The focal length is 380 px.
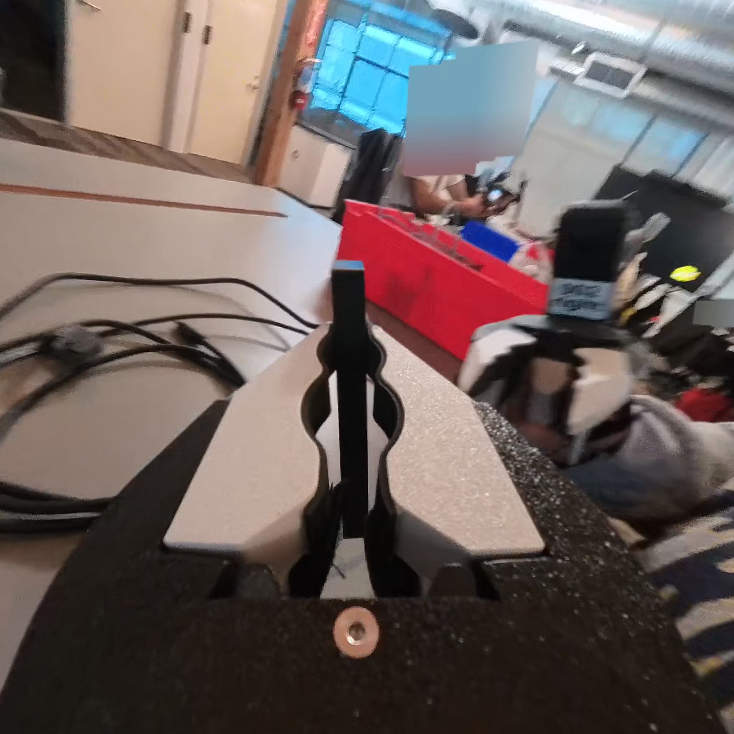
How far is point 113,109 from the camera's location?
343.2cm

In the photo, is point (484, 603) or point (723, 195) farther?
point (723, 195)

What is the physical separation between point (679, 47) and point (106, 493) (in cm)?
590.9

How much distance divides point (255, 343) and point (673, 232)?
5.845 m

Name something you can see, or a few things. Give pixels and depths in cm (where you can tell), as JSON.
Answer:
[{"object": "red bin", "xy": [429, 285], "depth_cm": 46.7}, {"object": "thin black hub", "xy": [351, 399], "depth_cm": 13.5}, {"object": "loose cable coil", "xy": [74, 347]}]

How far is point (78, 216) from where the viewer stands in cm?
37.8

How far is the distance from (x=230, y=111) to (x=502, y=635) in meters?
5.570

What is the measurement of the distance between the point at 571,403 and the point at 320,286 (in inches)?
14.88

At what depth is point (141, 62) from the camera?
3.414 m

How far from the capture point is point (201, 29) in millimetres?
3642

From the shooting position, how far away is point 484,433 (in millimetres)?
88

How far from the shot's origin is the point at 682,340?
11.745ft

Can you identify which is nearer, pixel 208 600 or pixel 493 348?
pixel 208 600

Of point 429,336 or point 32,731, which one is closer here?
point 32,731

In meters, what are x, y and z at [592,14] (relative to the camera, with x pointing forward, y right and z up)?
(4.138, 2.362, 3.729)

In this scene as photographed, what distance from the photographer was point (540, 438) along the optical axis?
0.264 meters

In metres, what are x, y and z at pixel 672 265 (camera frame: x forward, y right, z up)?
(4.655, 3.579, 1.191)

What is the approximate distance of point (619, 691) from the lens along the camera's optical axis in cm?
4.6
